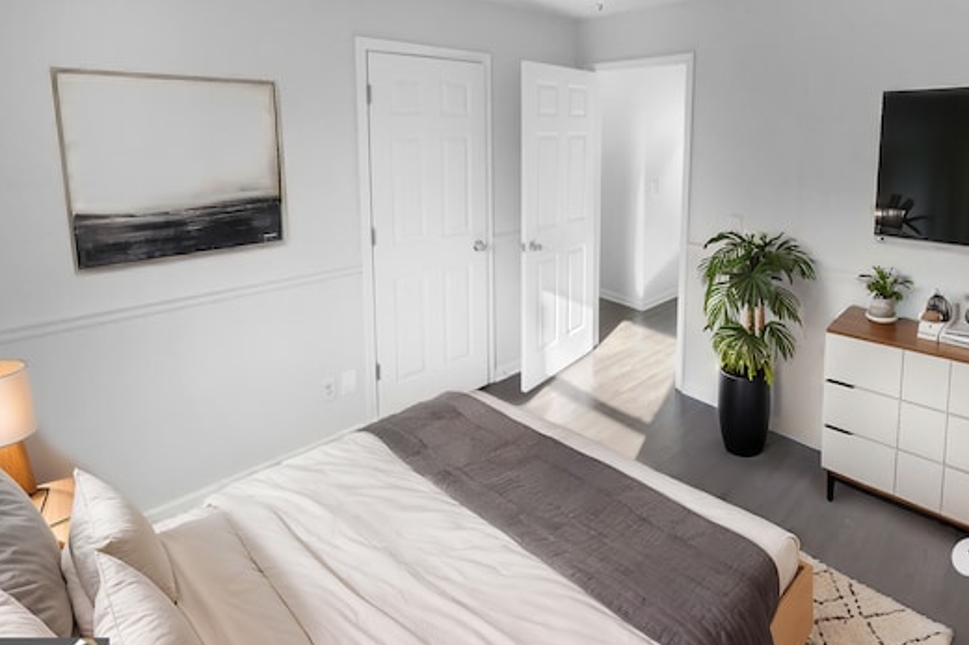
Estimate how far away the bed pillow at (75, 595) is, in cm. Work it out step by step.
Opposite edges: (66, 543), (91, 636)
True size ≈ 19.5 cm
Size in the image = √((91 - 66)² + (636 - 543)²) = 96 px
Focal length ≈ 580 px
Distance = focal length · true size / size in the image = 580 · 19.5 / 96 = 117.8 cm
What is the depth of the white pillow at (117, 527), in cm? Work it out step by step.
Opposite edges: (93, 474), (93, 599)
True size ≈ 27.4 cm
Size in the image = 599 - 474 = 125 px
Distance = focal length · true size / size in the image = 580 · 27.4 / 125 = 127.1 cm
